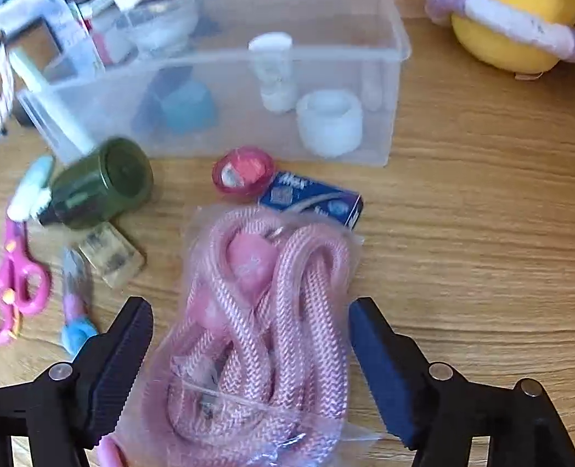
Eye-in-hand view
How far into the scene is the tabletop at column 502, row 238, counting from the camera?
Approx. 151 mm.
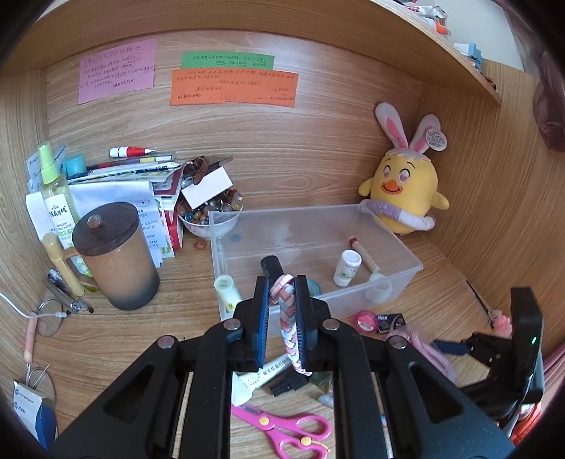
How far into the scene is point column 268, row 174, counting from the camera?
Approx. 402 mm.
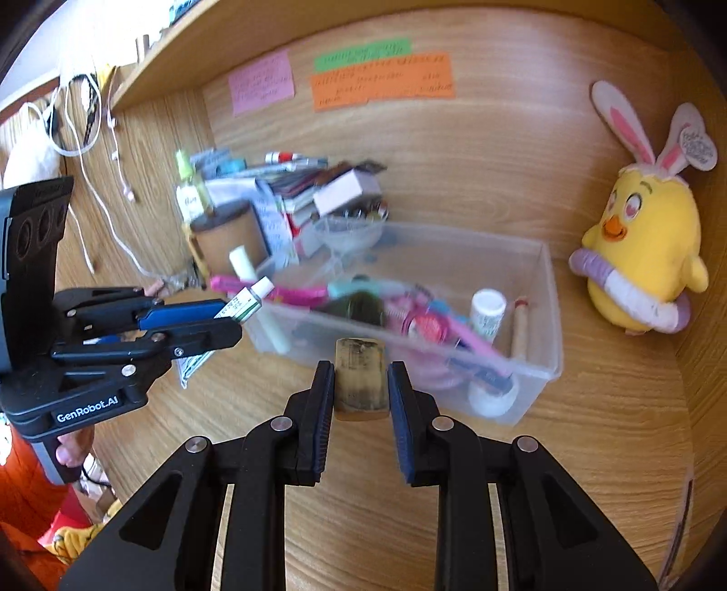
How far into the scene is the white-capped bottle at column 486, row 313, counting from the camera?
Approx. 203 mm.
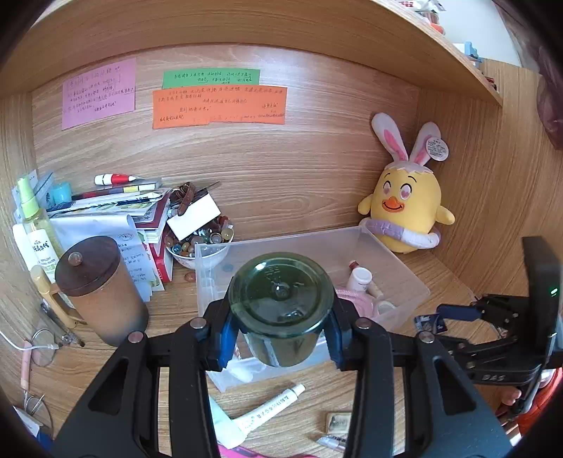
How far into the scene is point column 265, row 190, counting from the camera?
Approx. 378 mm.
